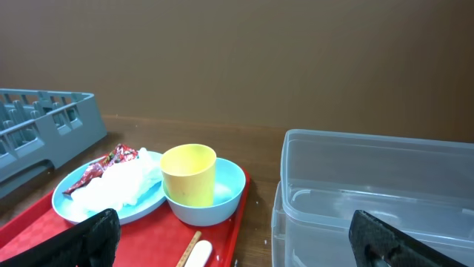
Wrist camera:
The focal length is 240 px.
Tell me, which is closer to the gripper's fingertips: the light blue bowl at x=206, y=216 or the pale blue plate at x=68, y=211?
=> The light blue bowl.
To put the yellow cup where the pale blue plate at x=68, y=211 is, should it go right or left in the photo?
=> Left.
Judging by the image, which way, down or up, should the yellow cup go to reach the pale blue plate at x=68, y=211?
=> Down.
